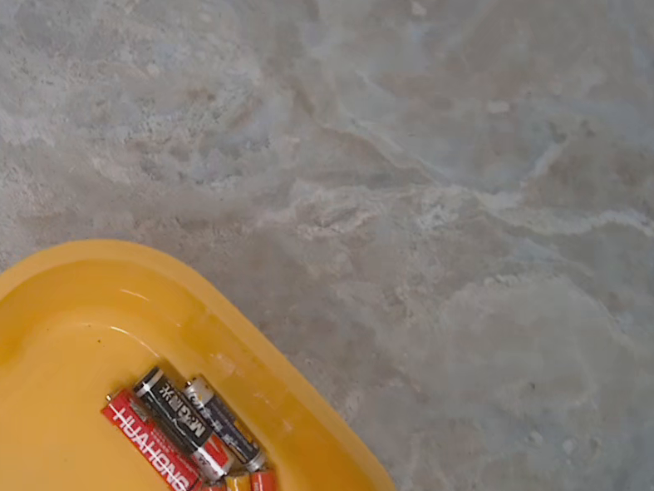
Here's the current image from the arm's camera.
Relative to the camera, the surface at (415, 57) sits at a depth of three hundred millimetres.
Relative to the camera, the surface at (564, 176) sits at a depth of three hundred nineteen millimetres.
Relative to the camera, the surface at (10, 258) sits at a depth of two hundred eleven millimetres.
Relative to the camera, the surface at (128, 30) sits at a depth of two hundred fifty-one millimetres.
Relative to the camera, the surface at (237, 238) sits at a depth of two hundred fifty-two millimetres.
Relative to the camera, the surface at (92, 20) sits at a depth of two hundred forty-six millimetres.
